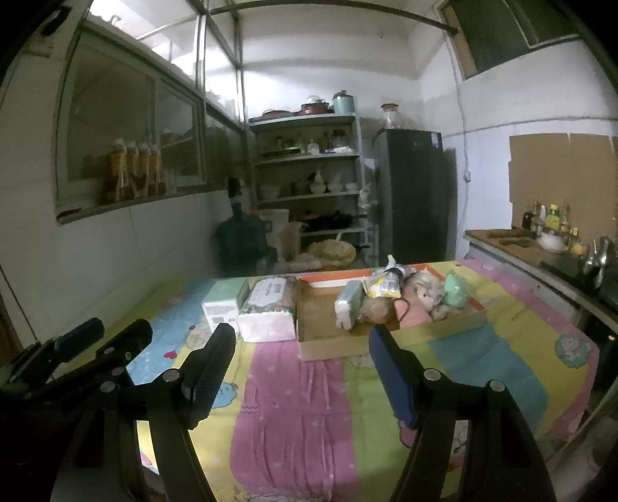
(1) Guess how far the spot at (368,141) is from the lens. Use meters. Digits only.
Solution: 2.21
(2) Which of these two is further from the camera: the spot at (390,222), the spot at (388,317)?
Solution: spot at (390,222)
(3) is the spot at (202,236) further away than 2 meters from cam
Answer yes or no.
Solution: no
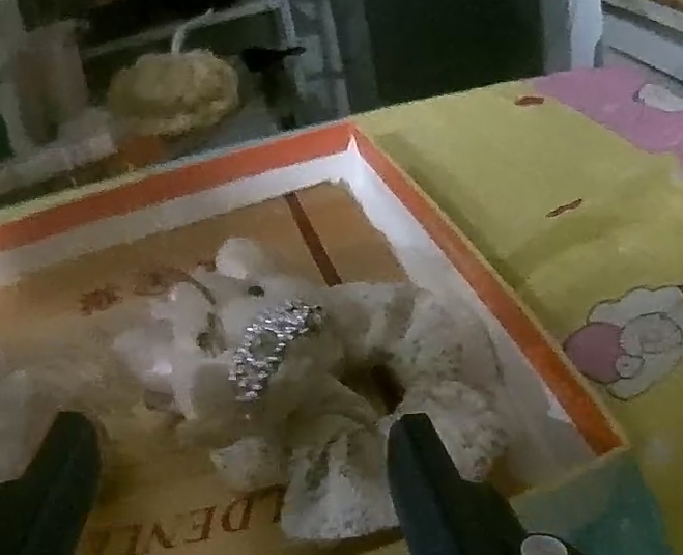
(4) Guess how far the spot at (1,92) is from the lens. Use meters. Digits only.
Solution: 1.16
(5) Which of these two is further from the camera: the spot at (655,356), the spot at (599,509)?
Solution: spot at (655,356)
(6) is the spot at (292,448) further away than 0.4 meters from cam
Answer yes or no.
Solution: no
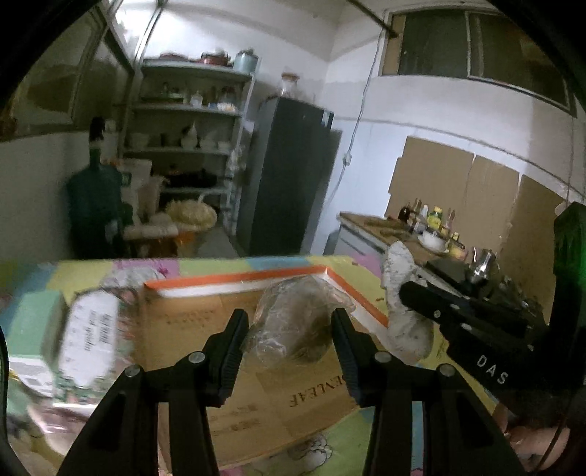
(7) Guess how far the spot at (212,244) is from the lens. Use meters. Digits only.
Solution: 1.07
(8) Which of these two is further from the camera: the spot at (330,398), the spot at (180,122)?
Solution: spot at (180,122)
(9) is the spot at (419,300) further away than 0.1 meters from cam
Answer yes or no.
Solution: yes
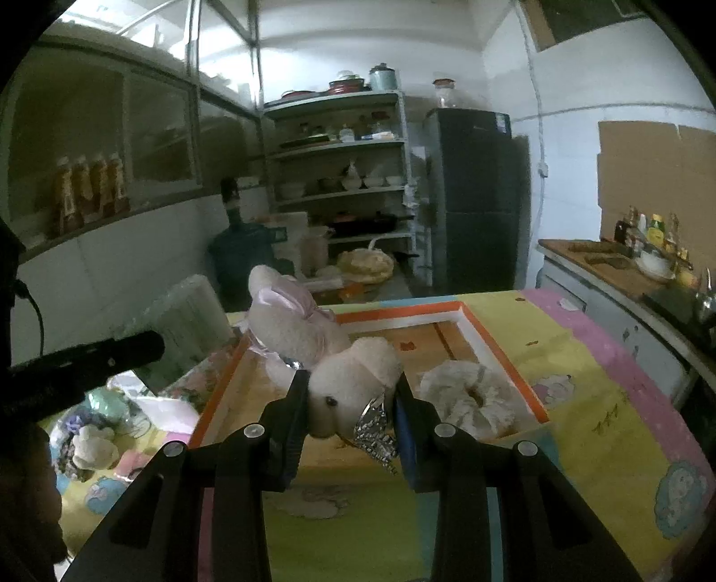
(10) Guess how far the spot at (133,403) is from the lens. Use meters. Digits only.
Solution: 0.26
(11) Which of these two is further from the camera: the spot at (396,186), the spot at (373,279)?
Solution: spot at (396,186)
(12) is the spot at (285,405) further away than 0.07 meters from cam
Answer yes or no.
Solution: yes
